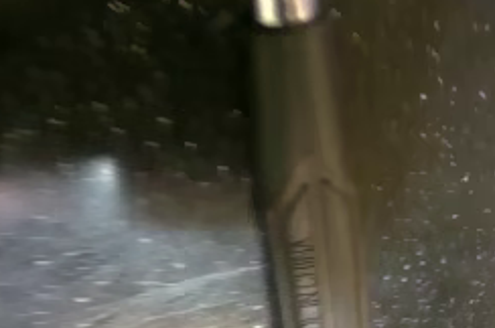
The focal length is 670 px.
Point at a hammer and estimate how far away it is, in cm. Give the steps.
Pixel: (307, 227)
Endpoints: (254, 138), (340, 126)
Span in the image = √((340 − 254)² + (138 − 126)²) = 87 px
True span ≈ 1.6 cm
Depth = focal length × true span / span in the image = 670 × 1.6 / 87 = 12.3 cm
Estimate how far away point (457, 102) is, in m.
0.134
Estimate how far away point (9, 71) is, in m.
0.115
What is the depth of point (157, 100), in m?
0.120
